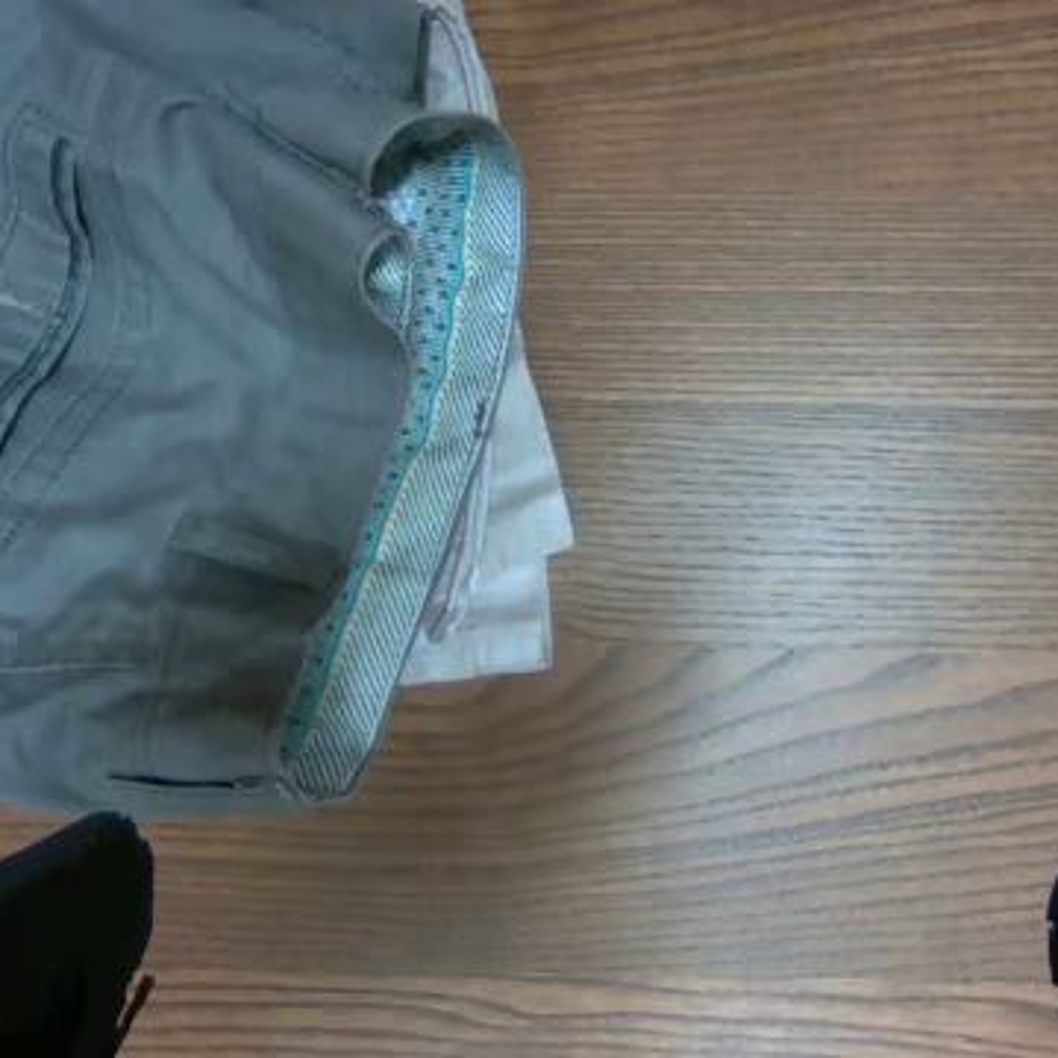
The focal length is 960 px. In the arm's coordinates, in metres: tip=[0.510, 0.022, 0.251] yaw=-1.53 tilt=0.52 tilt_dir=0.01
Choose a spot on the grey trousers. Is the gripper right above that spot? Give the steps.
Grey trousers: at (92, 239)
Spot straight below the gripper: (591, 670)
Gap right in the picture ≈ -0.147 m
Gap up in the picture ≈ 0.130 m
Picture right, in the arm's axes = (cos(yaw), sin(yaw)) = (cos(-1.53), sin(-1.53)) = (0.041, -0.999)
Picture up, in the arm's axes = (-sin(yaw), cos(yaw)) = (0.999, 0.041)
Move = gap right · picture right + gap up · picture up = -0.147 · (0.041, -0.999) + 0.130 · (0.999, 0.041) = (0.124, 0.152) m
New position = tip + move = (0.510, 0.022) + (0.124, 0.152) = (0.634, 0.174) m
Length of the move = √(0.124² + 0.152²) = 0.196 m
Lined up (within 0.02 m)? 0.196 ≥ 0.02, so no
